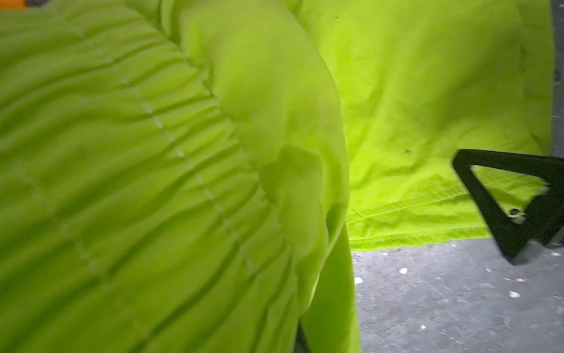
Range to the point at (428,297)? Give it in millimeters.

Estimated at 323 mm.

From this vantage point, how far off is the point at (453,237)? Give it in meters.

The depth is 0.294 m.

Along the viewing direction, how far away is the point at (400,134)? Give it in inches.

It's 10.5 in away.

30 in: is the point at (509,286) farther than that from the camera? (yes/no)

No.

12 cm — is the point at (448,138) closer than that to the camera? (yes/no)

No.

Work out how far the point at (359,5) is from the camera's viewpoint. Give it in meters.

Close to 0.233 m.

